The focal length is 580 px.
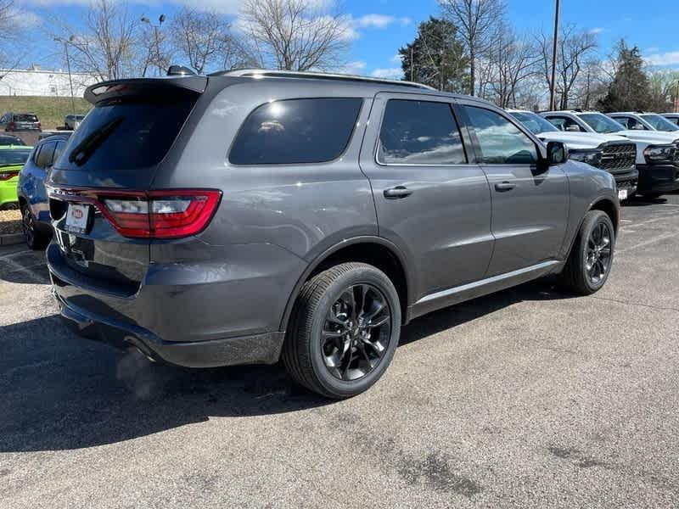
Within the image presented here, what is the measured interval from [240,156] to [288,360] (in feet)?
3.62

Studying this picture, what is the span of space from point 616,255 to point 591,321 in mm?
2775

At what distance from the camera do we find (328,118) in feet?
10.6

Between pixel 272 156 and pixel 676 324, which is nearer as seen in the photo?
pixel 272 156

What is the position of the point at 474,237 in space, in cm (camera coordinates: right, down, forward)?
(92, -11, 394)

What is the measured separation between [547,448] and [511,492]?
43 centimetres

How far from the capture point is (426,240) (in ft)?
11.8

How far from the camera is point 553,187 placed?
4.62 m

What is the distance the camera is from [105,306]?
9.50ft

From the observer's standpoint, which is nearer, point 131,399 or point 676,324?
point 131,399

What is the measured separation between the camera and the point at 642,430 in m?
2.88

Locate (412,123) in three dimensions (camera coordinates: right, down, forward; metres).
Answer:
(0.47, -0.84, 3.71)

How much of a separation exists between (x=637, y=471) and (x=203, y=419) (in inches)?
83.9

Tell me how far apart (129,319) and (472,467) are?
1.74 meters

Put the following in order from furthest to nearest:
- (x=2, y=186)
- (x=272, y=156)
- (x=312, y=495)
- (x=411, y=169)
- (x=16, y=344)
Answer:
1. (x=2, y=186)
2. (x=16, y=344)
3. (x=411, y=169)
4. (x=272, y=156)
5. (x=312, y=495)

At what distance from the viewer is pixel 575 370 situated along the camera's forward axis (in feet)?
11.9

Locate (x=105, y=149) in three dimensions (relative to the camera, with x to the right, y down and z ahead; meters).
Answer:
(-1.23, -0.55, 3.05)

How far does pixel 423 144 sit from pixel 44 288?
4307 millimetres

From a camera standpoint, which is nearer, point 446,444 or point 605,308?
point 446,444

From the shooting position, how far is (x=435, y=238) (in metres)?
3.64

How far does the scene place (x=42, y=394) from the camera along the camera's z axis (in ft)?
11.4

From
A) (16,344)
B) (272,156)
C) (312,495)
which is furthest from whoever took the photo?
(16,344)

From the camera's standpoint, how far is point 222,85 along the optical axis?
2.88 metres
